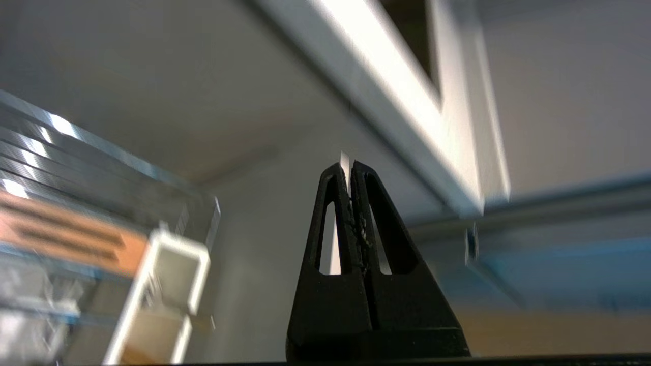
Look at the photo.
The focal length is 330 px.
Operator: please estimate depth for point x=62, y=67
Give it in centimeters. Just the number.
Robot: 38.4
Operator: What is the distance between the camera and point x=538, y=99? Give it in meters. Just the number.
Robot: 0.588
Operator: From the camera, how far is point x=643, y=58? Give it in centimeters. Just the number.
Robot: 51.3
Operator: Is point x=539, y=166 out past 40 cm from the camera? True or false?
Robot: true
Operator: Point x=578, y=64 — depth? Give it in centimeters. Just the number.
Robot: 57.1
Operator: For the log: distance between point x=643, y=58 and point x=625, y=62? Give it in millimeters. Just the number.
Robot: 19
